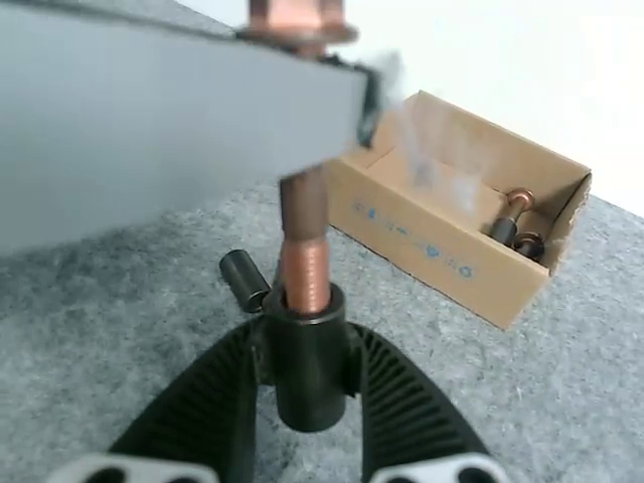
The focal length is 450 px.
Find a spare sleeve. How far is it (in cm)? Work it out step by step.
Pixel: (243, 275)
Endpoints: (230, 290), (259, 272)
Size in pixels = √((259 - 230)² + (290 - 272)²) = 34 px
True size ≈ 1.8 cm
Distance = focal length × true size / size in pixels = 450 × 1.8 / 34 = 23.8 cm
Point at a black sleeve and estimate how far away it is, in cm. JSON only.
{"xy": [304, 367], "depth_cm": 10.9}
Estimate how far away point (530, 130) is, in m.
0.430
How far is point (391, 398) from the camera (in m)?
0.095
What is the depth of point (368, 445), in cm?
8.3
